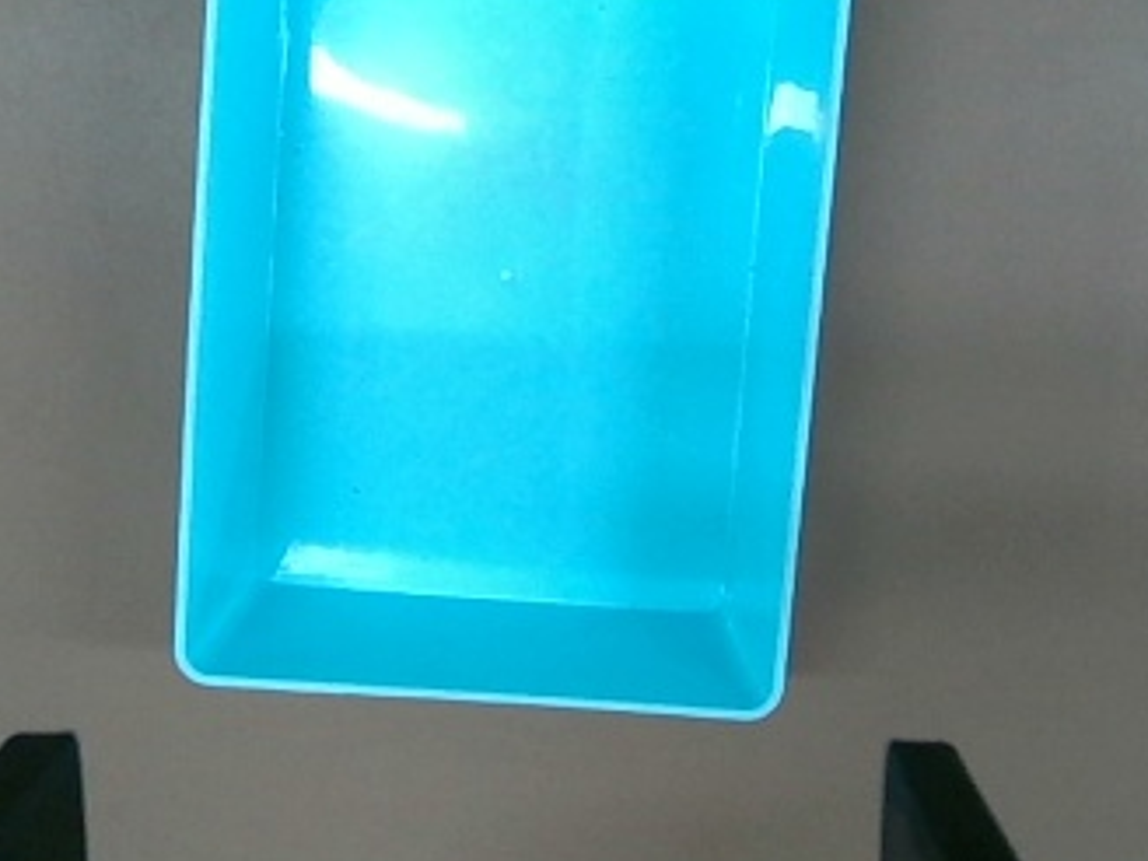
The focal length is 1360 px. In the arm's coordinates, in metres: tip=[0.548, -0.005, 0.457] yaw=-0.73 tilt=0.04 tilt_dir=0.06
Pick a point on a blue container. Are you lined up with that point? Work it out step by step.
Blue container: pixel (236, 257)
Spot straight below the gripper: (520, 379)
Error right in the image: about -0.116 m
Error up in the image: about 0.060 m
Image right, in the arm's axes = (cos(yaw), sin(yaw)) = (cos(-0.73), sin(-0.73)) = (0.745, -0.667)
Image up, in the arm's axes = (-sin(yaw), cos(yaw)) = (0.667, 0.745)
Move = error right * image right + error up * image up = -0.116 * (0.745, -0.667) + 0.060 * (0.667, 0.745) = (-0.046, 0.122) m
Goal = tip + move = (0.548, -0.005) + (-0.046, 0.122) = (0.502, 0.117) m
Distance to move = sqrt((-0.046)^2 + 0.122^2) = 0.130 m
Lined up (within 0.02 m)? 0.130 >= 0.02, so no
